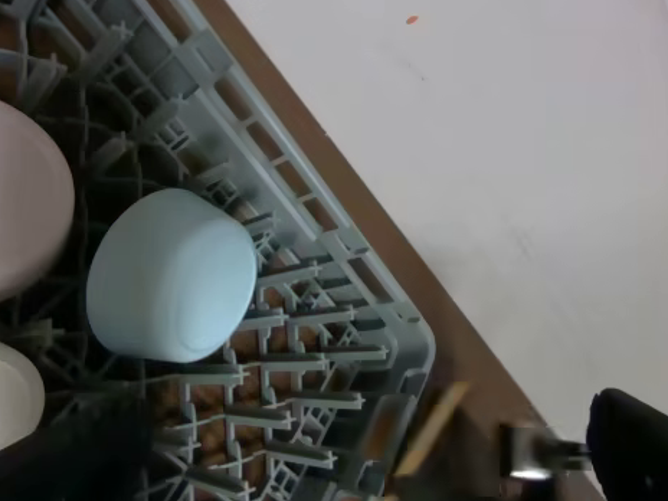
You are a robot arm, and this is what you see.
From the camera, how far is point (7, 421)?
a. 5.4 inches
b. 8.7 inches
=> b.
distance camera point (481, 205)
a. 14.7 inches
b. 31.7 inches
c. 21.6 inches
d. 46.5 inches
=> c.
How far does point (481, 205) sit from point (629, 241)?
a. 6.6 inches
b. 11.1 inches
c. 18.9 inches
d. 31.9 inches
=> a.
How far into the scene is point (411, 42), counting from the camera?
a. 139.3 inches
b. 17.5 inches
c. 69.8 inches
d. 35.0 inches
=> b.
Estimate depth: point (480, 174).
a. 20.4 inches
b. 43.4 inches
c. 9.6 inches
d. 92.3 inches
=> a.
